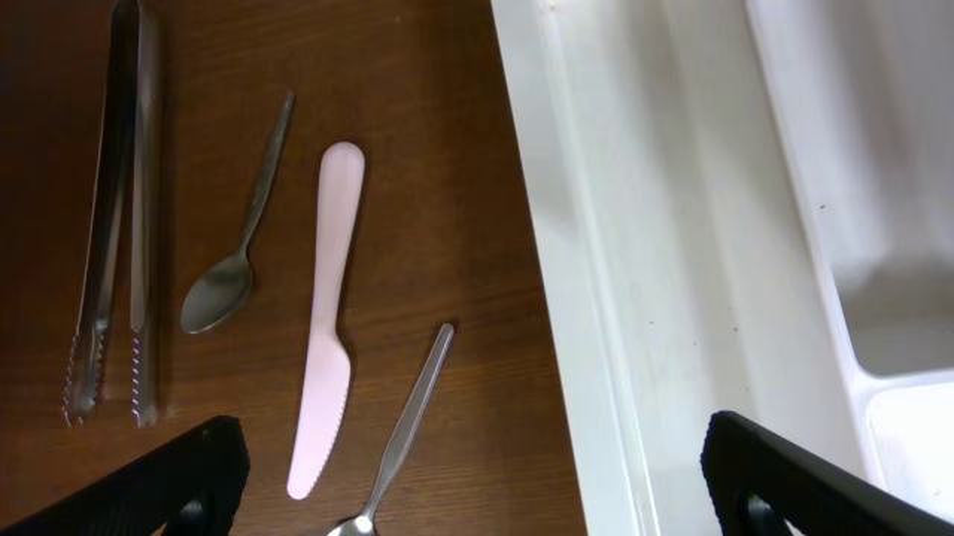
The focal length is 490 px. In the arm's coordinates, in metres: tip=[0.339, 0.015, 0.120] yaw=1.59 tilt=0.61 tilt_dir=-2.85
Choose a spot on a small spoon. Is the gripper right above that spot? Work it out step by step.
Small spoon: at (222, 291)
Where the gripper would land: (527, 378)
Error right in the image ~ -0.159 m
Error up in the image ~ 0.040 m
Image right, in the arm's axes = (cos(yaw), sin(yaw)) = (cos(1.59), sin(1.59)) = (-0.019, 1.000)
Image up, in the arm's axes = (-sin(yaw), cos(yaw)) = (-1.000, -0.019)
Move = error right * image right + error up * image up = -0.159 * (-0.019, 1.000) + 0.040 * (-1.000, -0.019) = (-0.037, -0.160) m
Target = tip + move = (0.339, 0.015) + (-0.037, -0.160) = (0.302, -0.145) m
Distance to move = sqrt((-0.037)**2 + (-0.160)**2) = 0.164 m
Lined up (within 0.02 m)? 0.164 >= 0.02, so no
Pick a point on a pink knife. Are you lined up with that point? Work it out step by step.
Pink knife: at (324, 311)
Where the gripper would land: (527, 378)
Error right in the image ~ -0.100 m
Error up in the image ~ 0.029 m
Image right, in the arm's axes = (cos(yaw), sin(yaw)) = (cos(1.59), sin(1.59)) = (-0.019, 1.000)
Image up, in the arm's axes = (-sin(yaw), cos(yaw)) = (-1.000, -0.019)
Move = error right * image right + error up * image up = -0.100 * (-0.019, 1.000) + 0.029 * (-1.000, -0.019) = (-0.027, -0.101) m
Target = tip + move = (0.339, 0.015) + (-0.027, -0.101) = (0.312, -0.086) m
Distance to move = sqrt((-0.027)**2 + (-0.101)**2) = 0.105 m
Lined up (within 0.02 m)? 0.105 >= 0.02, so no
